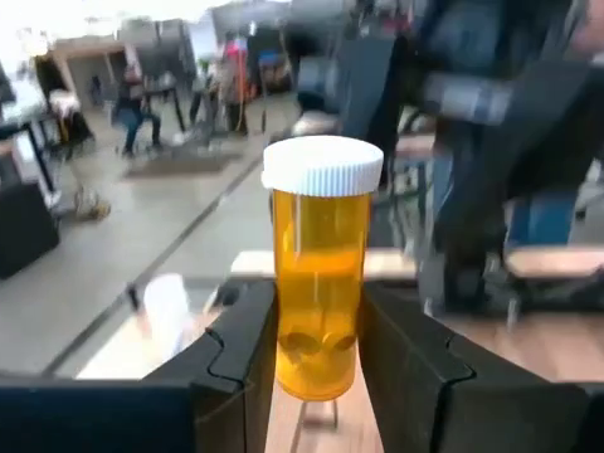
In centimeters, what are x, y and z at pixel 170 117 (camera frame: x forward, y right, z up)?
(546.0, -178.7, 147.5)

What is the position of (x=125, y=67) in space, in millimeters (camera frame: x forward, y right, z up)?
(5164, -2287, 2057)

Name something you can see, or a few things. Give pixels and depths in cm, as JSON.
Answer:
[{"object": "orange bottle", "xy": [318, 272], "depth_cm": 9.3}]

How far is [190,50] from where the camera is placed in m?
5.20

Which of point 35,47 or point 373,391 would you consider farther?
point 35,47

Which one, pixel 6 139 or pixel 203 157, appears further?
pixel 203 157

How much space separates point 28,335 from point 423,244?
2304mm

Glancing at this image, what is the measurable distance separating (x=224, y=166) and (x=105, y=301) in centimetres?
266.6

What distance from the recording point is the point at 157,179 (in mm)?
4583

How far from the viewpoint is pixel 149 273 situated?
104.42 inches

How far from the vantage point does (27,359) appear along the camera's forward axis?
1.95 metres

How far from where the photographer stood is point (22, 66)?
4.06 m

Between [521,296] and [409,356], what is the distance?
559mm

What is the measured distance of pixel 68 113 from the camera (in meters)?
4.75

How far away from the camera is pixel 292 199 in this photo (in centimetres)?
9.0

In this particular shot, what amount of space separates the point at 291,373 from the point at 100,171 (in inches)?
213.66

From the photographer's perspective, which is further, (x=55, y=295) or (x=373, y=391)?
(x=55, y=295)

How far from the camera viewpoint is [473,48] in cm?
19.5
